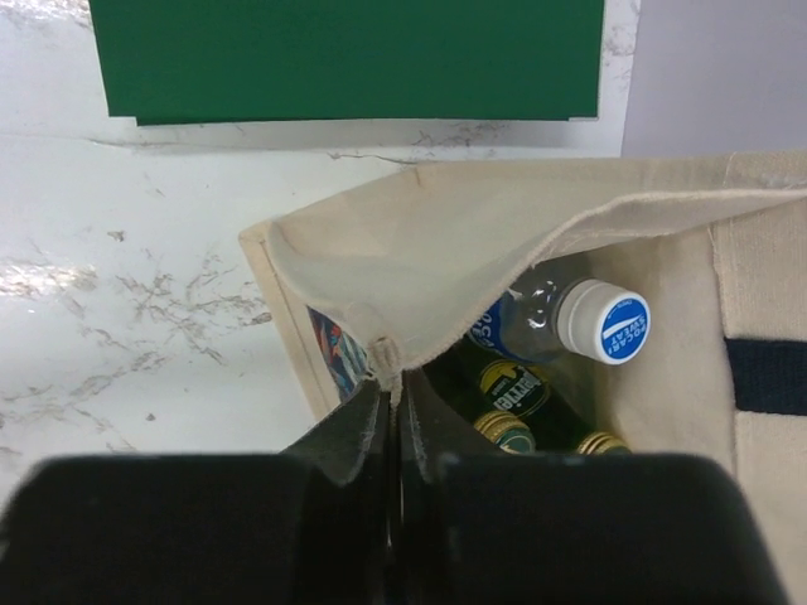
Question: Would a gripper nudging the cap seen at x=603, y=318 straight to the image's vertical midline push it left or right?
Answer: Left.

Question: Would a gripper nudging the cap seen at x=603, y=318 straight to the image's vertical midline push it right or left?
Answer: Left.

